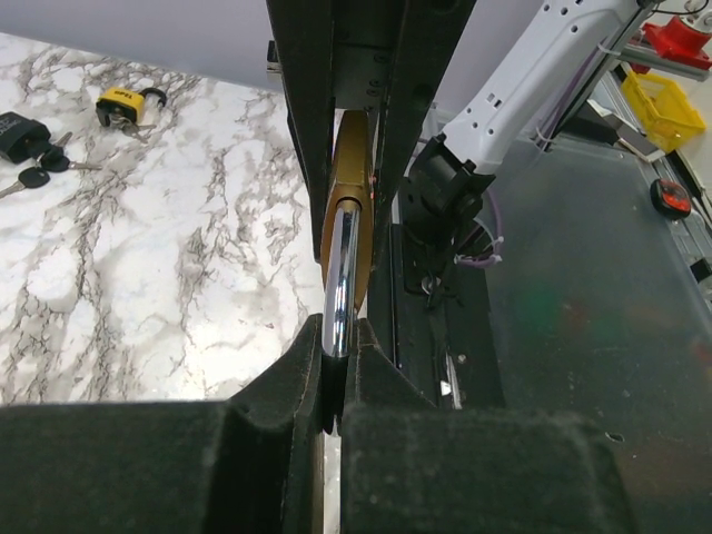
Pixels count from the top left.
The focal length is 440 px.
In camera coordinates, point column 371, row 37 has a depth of 161 mm.
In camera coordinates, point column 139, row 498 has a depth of 30 mm.
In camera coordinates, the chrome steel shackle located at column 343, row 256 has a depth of 122 mm.
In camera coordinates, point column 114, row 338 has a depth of 424 mm.
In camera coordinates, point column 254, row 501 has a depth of 47 mm.
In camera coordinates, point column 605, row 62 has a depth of 648 mm.
